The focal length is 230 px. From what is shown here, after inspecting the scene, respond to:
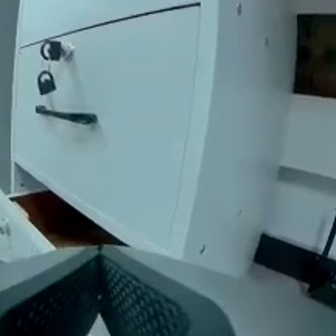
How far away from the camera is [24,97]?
10.86 inches

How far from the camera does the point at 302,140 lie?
463mm

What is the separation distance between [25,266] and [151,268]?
5.1 cm

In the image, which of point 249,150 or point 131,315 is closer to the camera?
point 131,315

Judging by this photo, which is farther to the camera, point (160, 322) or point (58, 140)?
point (58, 140)

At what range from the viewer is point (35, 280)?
0.072 meters

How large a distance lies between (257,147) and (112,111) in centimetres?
17.2

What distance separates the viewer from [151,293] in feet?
0.265

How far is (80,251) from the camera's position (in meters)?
0.100

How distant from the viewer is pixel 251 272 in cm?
58.9

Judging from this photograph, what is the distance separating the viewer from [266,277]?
580 mm

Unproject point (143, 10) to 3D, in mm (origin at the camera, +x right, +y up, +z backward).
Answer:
(-13, 115, -149)

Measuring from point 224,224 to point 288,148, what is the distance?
1.061ft

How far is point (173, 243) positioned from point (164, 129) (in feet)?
0.262

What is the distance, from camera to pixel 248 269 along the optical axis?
0.578 meters

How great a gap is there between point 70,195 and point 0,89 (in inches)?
21.14

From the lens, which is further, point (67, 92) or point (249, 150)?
point (249, 150)

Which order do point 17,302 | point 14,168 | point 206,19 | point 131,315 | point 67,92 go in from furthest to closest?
1. point 14,168
2. point 67,92
3. point 206,19
4. point 131,315
5. point 17,302

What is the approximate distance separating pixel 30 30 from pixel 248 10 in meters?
0.274

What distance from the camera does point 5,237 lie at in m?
0.209

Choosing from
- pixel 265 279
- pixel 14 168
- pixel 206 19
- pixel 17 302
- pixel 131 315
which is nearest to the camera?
pixel 17 302

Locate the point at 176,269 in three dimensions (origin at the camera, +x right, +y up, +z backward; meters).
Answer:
(0.005, -0.042, -0.096)

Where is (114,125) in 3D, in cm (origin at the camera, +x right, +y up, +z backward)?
(-4.3, 3.5, -18.5)
